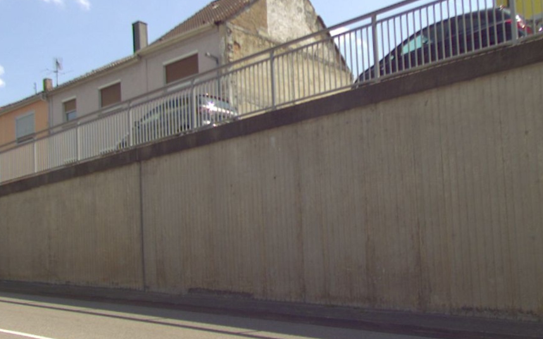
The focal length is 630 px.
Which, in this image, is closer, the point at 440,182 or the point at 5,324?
the point at 440,182

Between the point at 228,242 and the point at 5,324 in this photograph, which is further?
the point at 228,242

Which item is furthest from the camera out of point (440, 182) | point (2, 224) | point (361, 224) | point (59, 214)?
point (2, 224)

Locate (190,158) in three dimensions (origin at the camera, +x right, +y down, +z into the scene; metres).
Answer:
(-1.84, -0.22, 14.34)

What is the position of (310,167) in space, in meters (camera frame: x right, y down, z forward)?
(0.74, -0.02, 12.01)

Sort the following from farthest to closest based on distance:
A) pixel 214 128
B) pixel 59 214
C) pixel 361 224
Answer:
pixel 59 214 > pixel 214 128 > pixel 361 224

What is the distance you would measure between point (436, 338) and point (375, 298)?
208 centimetres

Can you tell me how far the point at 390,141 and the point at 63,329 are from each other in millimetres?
6545

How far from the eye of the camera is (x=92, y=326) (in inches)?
440

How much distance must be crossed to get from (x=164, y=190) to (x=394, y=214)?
20.5ft

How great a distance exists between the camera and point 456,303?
9778 mm

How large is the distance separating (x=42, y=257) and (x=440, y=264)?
12.6 meters

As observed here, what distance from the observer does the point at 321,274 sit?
1159 cm

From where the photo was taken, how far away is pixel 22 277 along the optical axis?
62.8 feet

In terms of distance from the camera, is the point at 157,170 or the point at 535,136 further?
the point at 157,170

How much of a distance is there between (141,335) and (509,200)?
604 centimetres

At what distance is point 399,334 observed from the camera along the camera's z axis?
922cm

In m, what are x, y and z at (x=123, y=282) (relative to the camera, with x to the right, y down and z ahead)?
(-3.69, 2.74, 15.63)

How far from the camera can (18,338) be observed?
9.85m

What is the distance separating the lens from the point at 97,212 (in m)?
16.7

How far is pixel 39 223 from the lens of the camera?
61.1 feet

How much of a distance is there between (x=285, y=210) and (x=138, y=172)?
4.88 meters

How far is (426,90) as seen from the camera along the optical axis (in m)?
10.4
